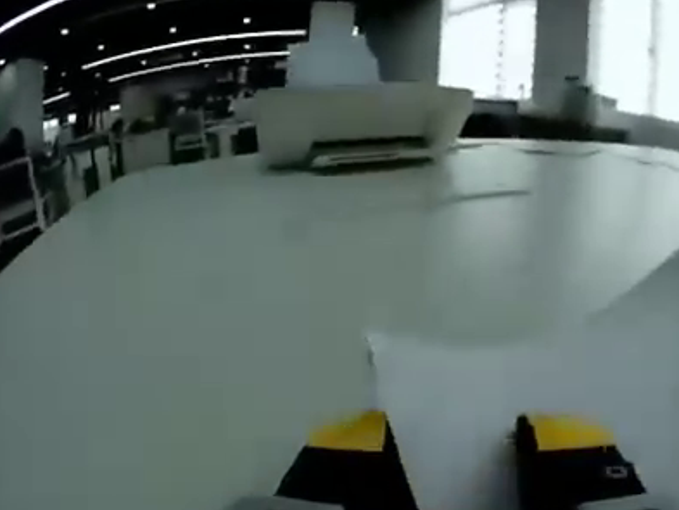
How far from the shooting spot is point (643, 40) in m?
1.55

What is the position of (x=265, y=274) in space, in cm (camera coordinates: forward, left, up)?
(26.4, 5.5, -1.4)

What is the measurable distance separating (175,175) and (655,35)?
285.8cm

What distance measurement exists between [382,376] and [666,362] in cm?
14.4

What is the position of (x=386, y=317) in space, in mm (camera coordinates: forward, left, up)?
(201, -25, -35)

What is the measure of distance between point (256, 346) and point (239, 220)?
0.740 feet

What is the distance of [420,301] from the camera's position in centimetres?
21.1

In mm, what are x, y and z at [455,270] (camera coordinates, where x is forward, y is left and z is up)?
(245, -80, -11)

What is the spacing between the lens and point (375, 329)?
0.19 meters

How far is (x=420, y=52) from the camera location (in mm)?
4602

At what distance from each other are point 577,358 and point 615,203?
1.226ft

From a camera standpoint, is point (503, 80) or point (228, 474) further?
point (503, 80)

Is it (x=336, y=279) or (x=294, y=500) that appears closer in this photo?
(x=294, y=500)

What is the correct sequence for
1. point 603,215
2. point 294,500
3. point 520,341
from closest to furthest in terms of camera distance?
point 294,500
point 520,341
point 603,215

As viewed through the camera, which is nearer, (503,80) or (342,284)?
(342,284)

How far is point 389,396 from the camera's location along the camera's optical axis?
0.14 meters

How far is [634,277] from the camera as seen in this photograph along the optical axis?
0.666 feet

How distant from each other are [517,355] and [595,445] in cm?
8.4

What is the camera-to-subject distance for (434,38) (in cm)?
421.1

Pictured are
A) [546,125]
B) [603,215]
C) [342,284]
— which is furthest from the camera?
[546,125]

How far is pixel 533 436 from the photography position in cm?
8.8

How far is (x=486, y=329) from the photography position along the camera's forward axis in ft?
0.59

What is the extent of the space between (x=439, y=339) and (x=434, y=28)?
516.4 cm
